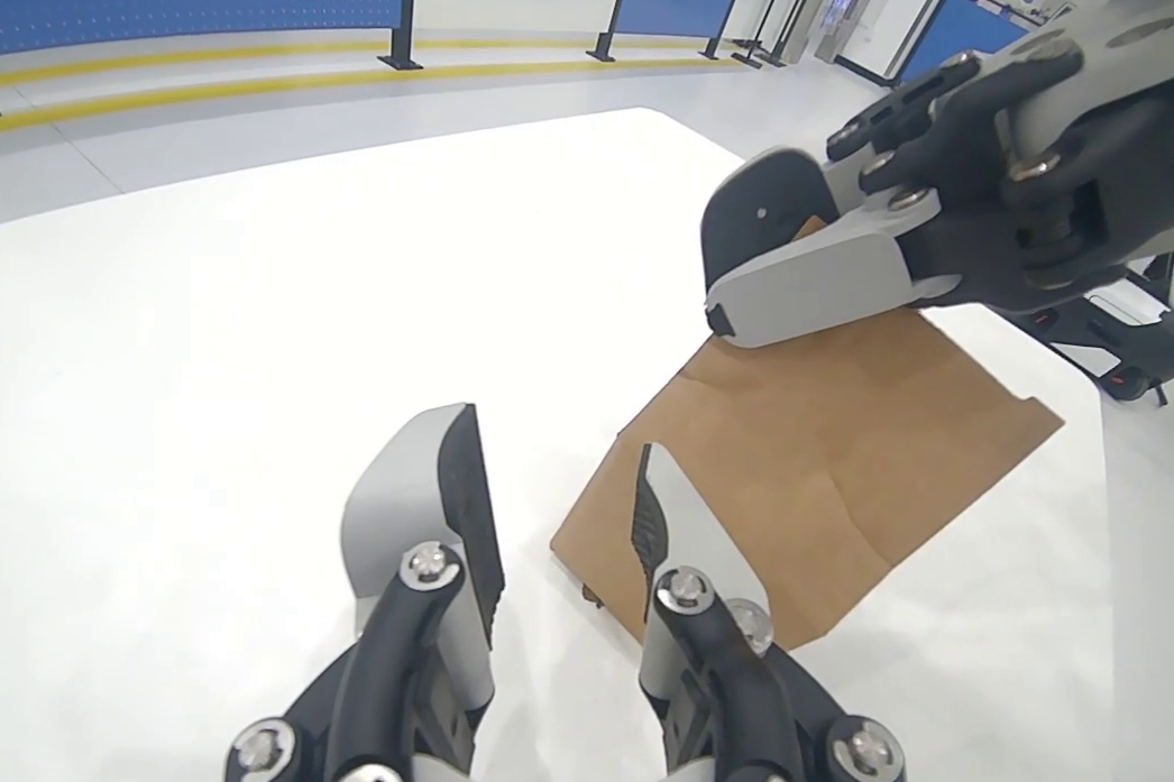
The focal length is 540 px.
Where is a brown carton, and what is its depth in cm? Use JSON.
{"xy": [819, 468], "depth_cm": 15.9}
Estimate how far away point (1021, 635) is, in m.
0.272
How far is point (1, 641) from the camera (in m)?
0.158
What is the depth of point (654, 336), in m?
0.354
